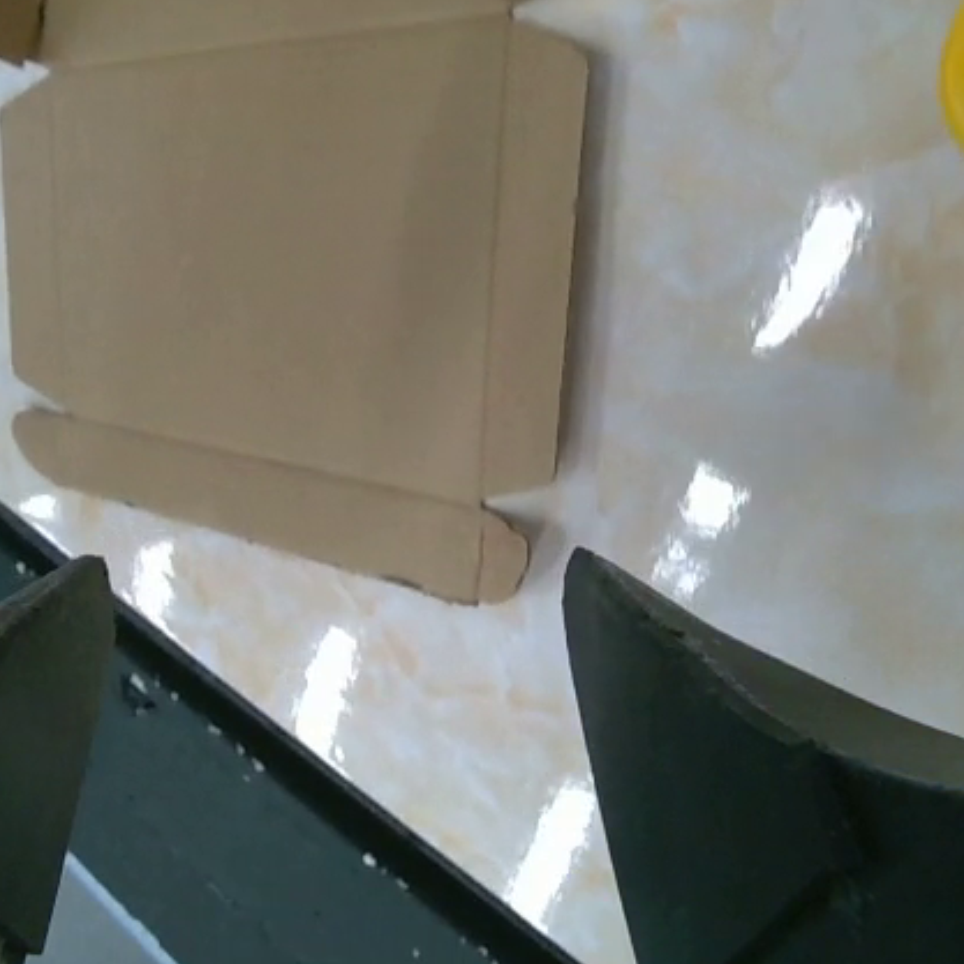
In order to align with the cardboard seen at 294,151, should the arm translate left or right?
Answer:
Left.
How far must the end effector move forward until its tips are level with the cardboard seen at 294,151?
Answer:
Approx. 0.169 m.
